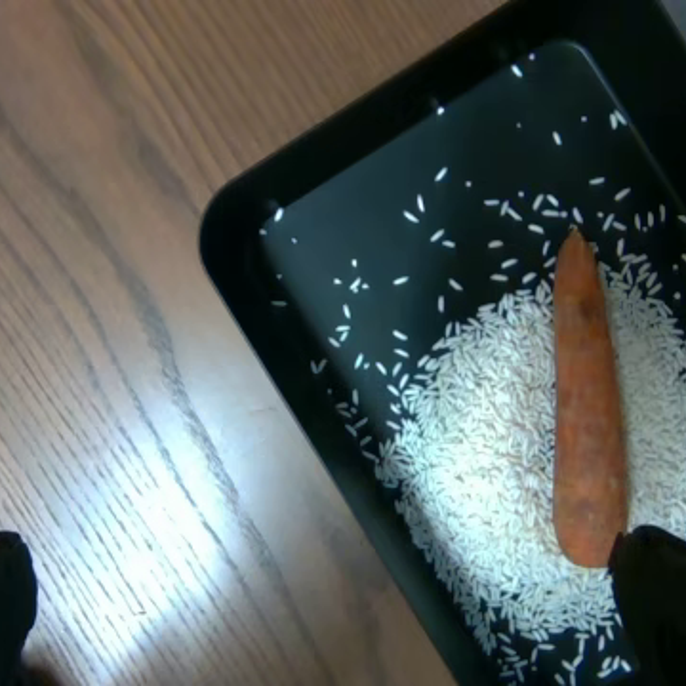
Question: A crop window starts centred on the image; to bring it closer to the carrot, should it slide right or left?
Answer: right

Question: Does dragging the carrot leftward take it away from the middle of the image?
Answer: no

